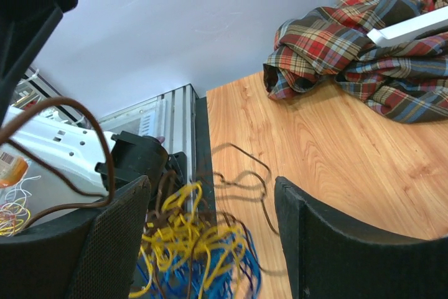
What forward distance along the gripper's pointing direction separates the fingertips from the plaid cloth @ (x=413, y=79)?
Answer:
Around 25.0 cm to go.
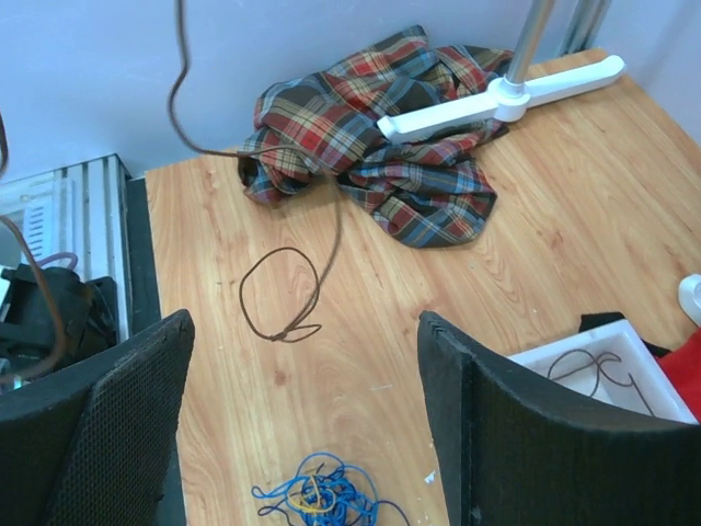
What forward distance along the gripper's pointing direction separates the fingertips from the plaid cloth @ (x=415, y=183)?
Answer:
Around 33.4 cm to go.
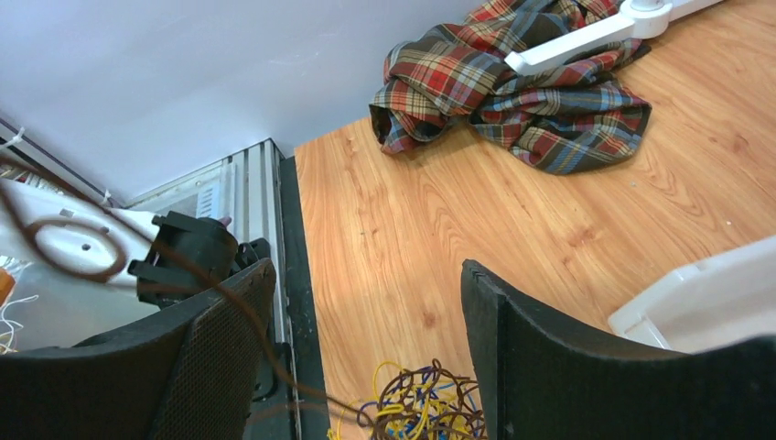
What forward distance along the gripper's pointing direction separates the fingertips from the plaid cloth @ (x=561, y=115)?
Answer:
Around 28.3 cm to go.
